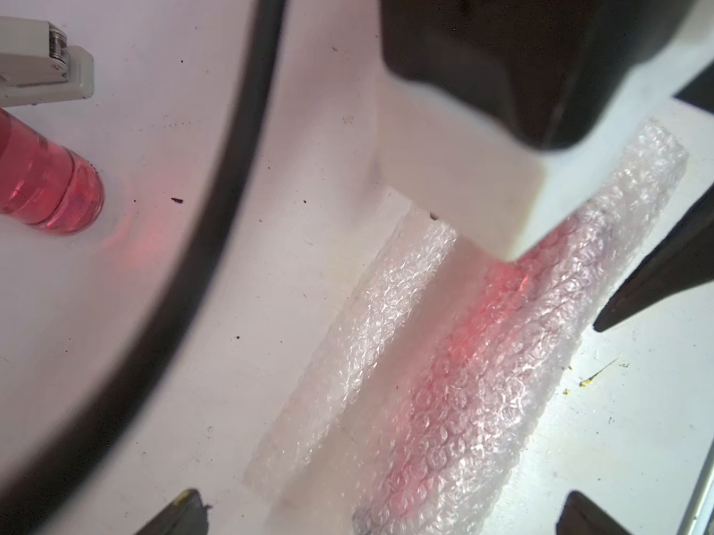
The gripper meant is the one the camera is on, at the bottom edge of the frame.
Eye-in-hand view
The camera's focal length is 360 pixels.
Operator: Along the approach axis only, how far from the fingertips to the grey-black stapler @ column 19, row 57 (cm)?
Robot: 20.5 cm
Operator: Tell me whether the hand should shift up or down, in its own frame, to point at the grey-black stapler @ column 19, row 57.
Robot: up
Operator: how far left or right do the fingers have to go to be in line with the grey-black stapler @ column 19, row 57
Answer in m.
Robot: 0.224 m left
